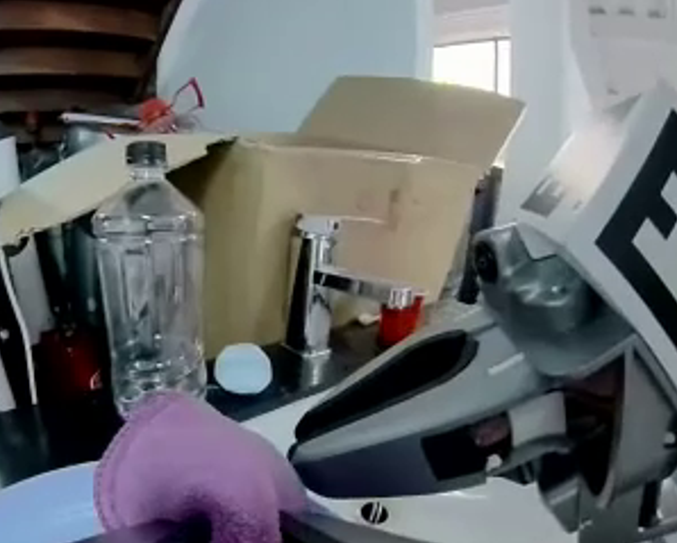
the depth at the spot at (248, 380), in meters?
The depth is 0.313 meters.
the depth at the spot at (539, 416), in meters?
The depth is 0.102 meters.
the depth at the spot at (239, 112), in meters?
The depth is 1.492 meters.
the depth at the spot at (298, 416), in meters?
The depth is 0.318 meters.
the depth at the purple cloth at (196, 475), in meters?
The depth is 0.081 meters.
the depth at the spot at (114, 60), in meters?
The depth is 1.639 meters.
